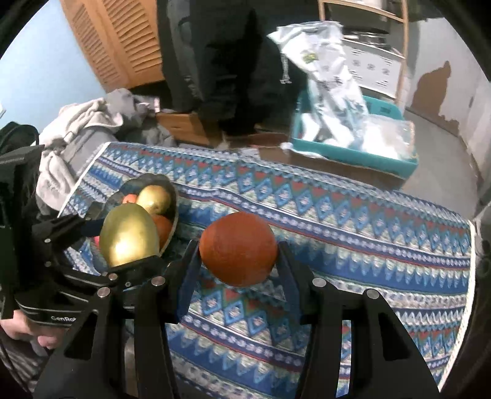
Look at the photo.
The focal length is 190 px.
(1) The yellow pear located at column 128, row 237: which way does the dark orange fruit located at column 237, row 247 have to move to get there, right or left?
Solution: left
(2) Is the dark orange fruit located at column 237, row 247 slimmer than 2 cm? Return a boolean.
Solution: False
